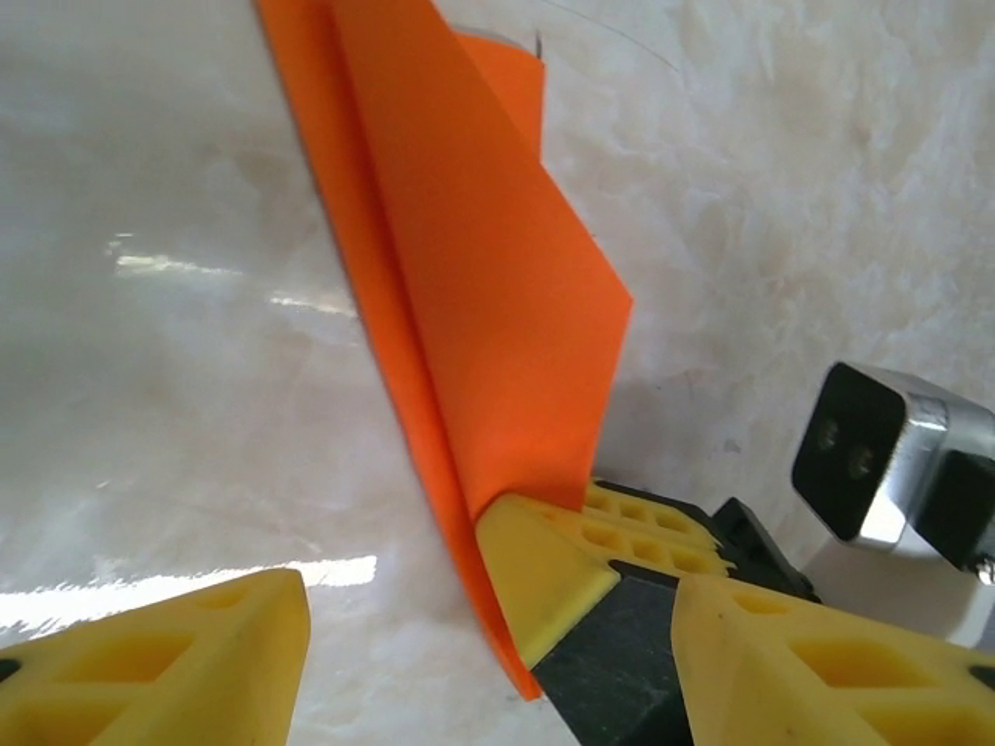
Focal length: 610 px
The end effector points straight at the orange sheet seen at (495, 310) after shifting 0 millimeters to the right and 24 millimeters up.
